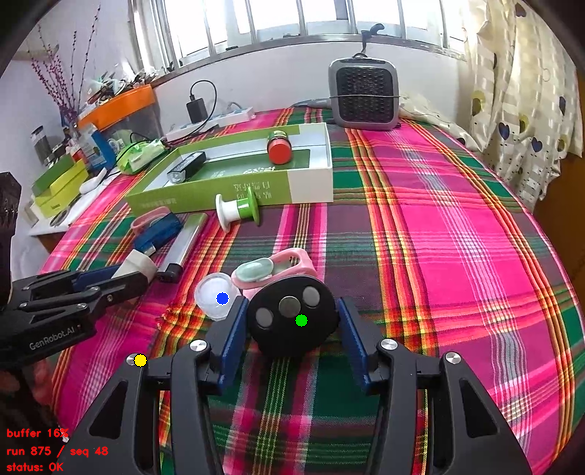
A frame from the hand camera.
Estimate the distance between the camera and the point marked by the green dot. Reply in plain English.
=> From the look of it, the point marked by the green dot is 10.6 centimetres from the camera.
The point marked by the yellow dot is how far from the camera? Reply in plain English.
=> The distance between the lens and the point marked by the yellow dot is 6.1 centimetres.
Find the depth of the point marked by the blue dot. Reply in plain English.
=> From the look of it, the point marked by the blue dot is 12.1 centimetres from the camera.
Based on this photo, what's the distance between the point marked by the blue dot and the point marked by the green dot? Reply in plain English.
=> Taking depth into account, the point marked by the blue dot and the point marked by the green dot are 4.7 centimetres apart.
